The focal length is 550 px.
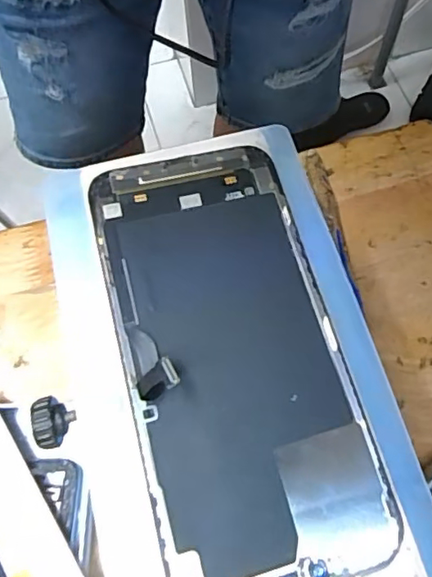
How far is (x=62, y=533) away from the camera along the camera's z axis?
0.297 m

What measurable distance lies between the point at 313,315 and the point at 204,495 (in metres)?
0.071

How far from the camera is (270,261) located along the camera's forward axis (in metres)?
0.213

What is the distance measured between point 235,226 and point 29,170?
3.833 feet

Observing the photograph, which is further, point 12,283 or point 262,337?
point 12,283

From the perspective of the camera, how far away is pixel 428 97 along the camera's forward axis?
4.034 ft

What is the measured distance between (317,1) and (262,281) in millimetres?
456

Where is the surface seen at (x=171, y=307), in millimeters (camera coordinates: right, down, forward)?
(-16, 7, 207)

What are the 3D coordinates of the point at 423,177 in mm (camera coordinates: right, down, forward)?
(148, -79, 380)

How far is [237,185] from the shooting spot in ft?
0.730

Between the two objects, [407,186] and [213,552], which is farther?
[407,186]

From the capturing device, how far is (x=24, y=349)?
34.8 centimetres

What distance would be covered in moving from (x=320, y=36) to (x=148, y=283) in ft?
1.635

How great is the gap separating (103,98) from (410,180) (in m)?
0.395

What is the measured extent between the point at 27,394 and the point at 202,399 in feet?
0.585

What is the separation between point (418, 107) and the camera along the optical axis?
4.050 feet

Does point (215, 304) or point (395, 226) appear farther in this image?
point (395, 226)

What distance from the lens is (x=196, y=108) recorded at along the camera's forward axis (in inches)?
49.89

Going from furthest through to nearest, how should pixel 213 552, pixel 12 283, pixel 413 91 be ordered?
pixel 413 91, pixel 12 283, pixel 213 552

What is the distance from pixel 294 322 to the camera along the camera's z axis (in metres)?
0.203

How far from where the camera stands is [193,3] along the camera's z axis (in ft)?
3.236

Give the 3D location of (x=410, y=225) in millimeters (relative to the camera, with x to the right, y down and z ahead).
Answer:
(132, -43, 365)

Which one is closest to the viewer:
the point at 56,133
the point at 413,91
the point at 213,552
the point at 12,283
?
the point at 213,552
